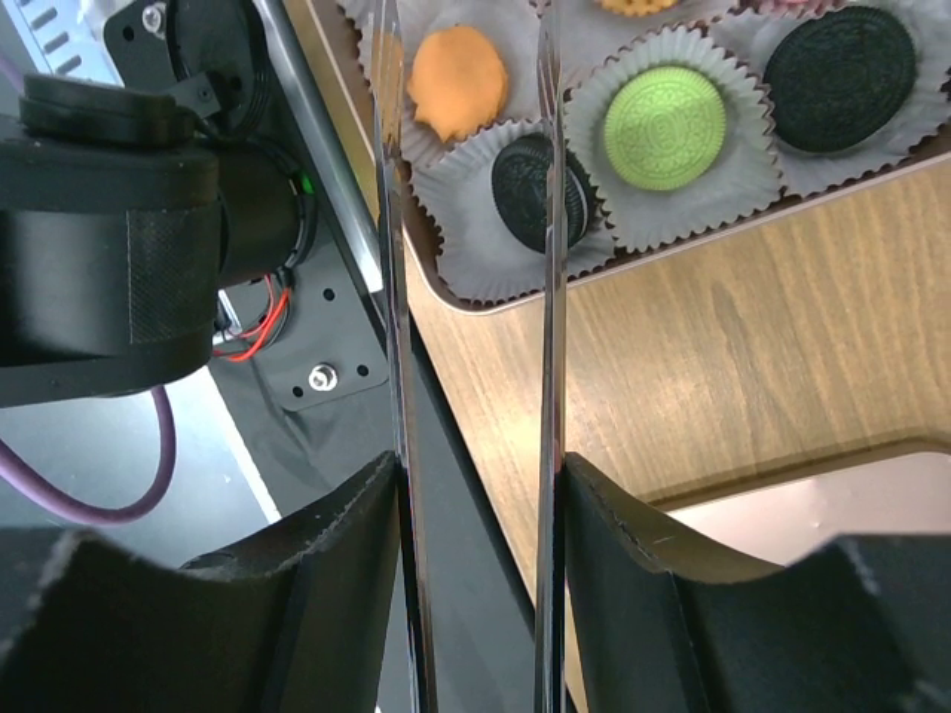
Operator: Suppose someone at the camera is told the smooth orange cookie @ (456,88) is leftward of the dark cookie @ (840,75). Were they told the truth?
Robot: yes
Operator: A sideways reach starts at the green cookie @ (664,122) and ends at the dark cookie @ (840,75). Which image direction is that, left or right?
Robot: right
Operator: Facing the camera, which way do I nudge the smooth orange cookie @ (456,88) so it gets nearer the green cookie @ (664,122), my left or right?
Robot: left
